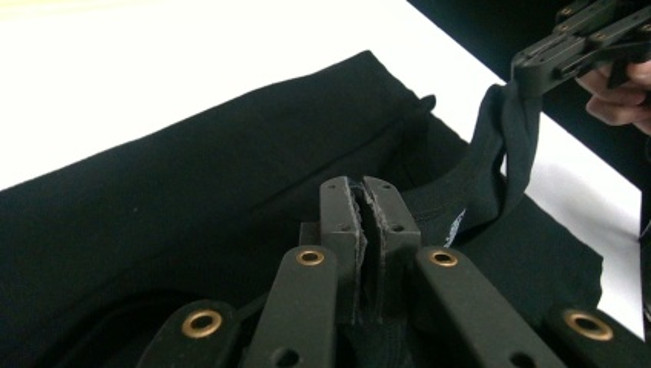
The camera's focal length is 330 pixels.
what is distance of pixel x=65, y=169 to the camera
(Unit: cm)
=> 17.5 cm.
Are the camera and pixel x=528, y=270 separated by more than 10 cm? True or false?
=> True.
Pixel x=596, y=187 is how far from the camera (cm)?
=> 42.0 cm.
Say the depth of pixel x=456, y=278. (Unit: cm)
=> 6.7 cm.
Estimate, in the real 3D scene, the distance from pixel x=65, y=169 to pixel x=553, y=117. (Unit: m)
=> 0.581 m.
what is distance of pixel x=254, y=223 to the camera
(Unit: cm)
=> 20.2 cm.
